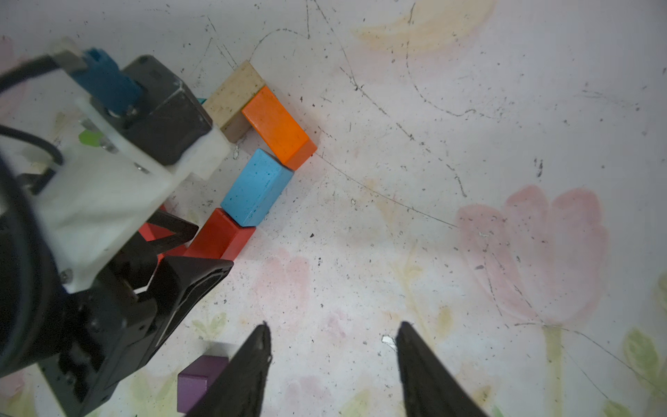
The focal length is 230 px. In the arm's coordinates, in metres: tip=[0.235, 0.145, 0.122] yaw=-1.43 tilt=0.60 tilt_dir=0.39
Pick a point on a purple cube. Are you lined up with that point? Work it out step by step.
Purple cube: pixel (205, 369)
Where the gripper would land if lowered vertically: (353, 283)
Gap right in the picture ≈ -0.127 m
Gap up in the picture ≈ -0.070 m
Picture right, in the arm's axes = (cos(yaw), sin(yaw)) = (cos(-1.43), sin(-1.43)) = (0.140, -0.990)
Picture up, in the arm's axes = (-sin(yaw), cos(yaw)) = (0.990, 0.140)
Move = gap right × picture right + gap up × picture up = -0.127 × (0.140, -0.990) + (-0.070) × (0.990, 0.140) = (-0.087, 0.116) m
Target = tip + move = (0.235, 0.145) + (-0.087, 0.116) = (0.148, 0.261) m
Distance to move = √((-0.087)² + 0.116²) = 0.145 m
Lined up (within 0.02 m)? 0.145 ≥ 0.02, so no
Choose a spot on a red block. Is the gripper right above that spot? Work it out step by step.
Red block: pixel (221, 239)
Where the gripper would land if lowered vertically: (353, 283)
Gap right in the picture ≈ -0.108 m
Gap up in the picture ≈ 0.035 m
Picture right, in the arm's axes = (cos(yaw), sin(yaw)) = (cos(-1.43), sin(-1.43)) = (0.140, -0.990)
Picture up, in the arm's axes = (-sin(yaw), cos(yaw)) = (0.990, 0.140)
Move = gap right × picture right + gap up × picture up = -0.108 × (0.140, -0.990) + 0.035 × (0.990, 0.140) = (0.020, 0.112) m
Target = tip + move = (0.235, 0.145) + (0.020, 0.112) = (0.255, 0.257) m
Distance to move = √(0.020² + 0.112²) = 0.114 m
Lined up (within 0.02 m)? 0.114 ≥ 0.02, so no
